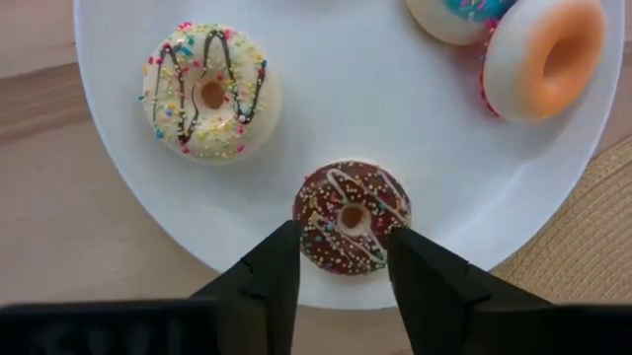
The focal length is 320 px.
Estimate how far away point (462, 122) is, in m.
0.140
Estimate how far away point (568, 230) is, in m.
0.156
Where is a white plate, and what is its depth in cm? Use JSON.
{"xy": [382, 106], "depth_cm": 13.5}
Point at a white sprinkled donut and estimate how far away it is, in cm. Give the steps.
Location: (209, 98)
Opposite edges: (155, 50), (267, 139)
Size in the image = √((267 − 155)² + (139 − 50)²) = 143 px
Real size ≈ 4.7 cm
Depth = focal length × real size ÷ size in the image = 320 × 4.7 ÷ 143 = 10.5 cm
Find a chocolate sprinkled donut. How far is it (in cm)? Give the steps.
Location: (352, 202)
Opposite edges: (319, 266), (378, 167)
Size in the image = √((378 − 319)² + (266 − 167)²) = 115 px
Real size ≈ 4.3 cm
Depth = focal length × real size ÷ size in the image = 320 × 4.3 ÷ 115 = 12.0 cm
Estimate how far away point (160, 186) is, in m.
0.118
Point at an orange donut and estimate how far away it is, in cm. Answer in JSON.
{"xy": [545, 47], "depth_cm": 11.0}
